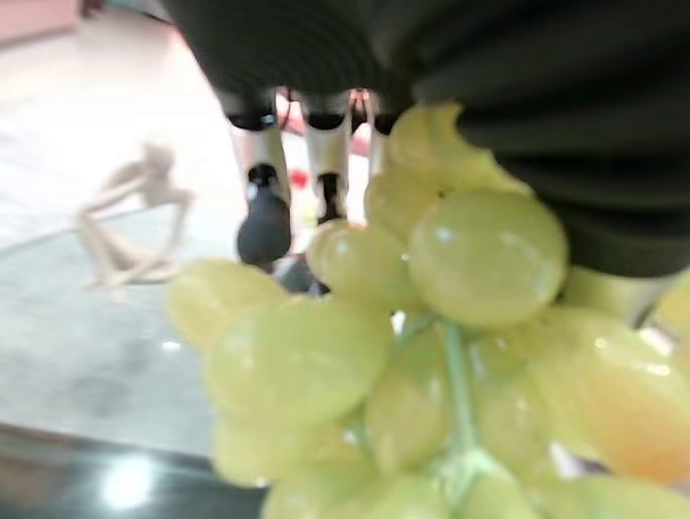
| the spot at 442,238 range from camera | 60 mm. |
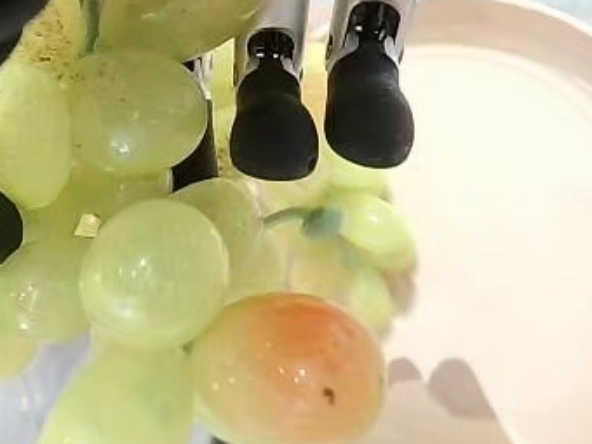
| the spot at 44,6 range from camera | 59 mm. |
